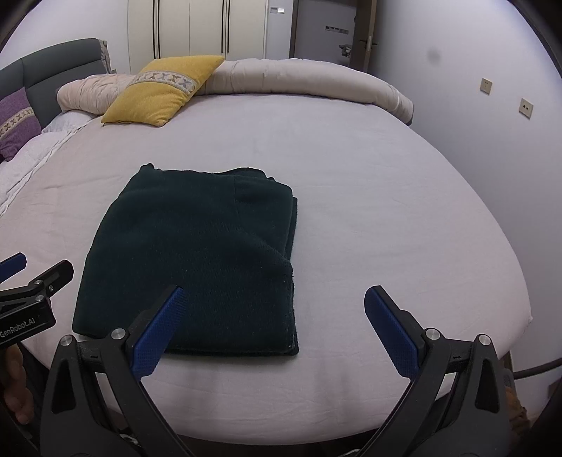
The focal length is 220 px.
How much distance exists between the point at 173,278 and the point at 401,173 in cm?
46.7

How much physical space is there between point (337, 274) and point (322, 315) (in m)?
0.054

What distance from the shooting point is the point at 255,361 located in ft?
0.540

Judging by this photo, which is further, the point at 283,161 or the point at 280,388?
the point at 283,161

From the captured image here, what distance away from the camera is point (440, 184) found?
40.1cm

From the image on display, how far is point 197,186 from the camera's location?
0.281 m

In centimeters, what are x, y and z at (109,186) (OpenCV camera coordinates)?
(-33.7, -8.2, 34.2)

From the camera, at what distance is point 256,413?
0.130 m

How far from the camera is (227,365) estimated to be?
160 millimetres

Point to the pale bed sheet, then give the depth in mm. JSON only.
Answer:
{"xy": [386, 211], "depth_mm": 318}

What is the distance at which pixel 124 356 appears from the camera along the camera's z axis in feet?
0.175

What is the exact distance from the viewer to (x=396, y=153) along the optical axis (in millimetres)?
480

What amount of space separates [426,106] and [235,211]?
5.758 feet

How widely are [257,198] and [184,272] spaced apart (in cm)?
13.1

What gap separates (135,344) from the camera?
6.0 cm

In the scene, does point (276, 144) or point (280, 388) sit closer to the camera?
point (280, 388)

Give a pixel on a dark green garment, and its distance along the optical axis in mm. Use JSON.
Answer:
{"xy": [197, 253], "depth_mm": 203}

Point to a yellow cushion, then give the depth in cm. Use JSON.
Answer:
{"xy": [162, 95], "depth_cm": 56.7}

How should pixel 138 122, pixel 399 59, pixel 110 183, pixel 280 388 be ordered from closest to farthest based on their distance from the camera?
1. pixel 280 388
2. pixel 110 183
3. pixel 138 122
4. pixel 399 59

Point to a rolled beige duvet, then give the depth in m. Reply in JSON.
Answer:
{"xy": [299, 81], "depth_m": 0.751}

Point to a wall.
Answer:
(492, 105)

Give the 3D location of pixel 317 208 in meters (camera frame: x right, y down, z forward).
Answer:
(0.061, -0.026, 0.312)
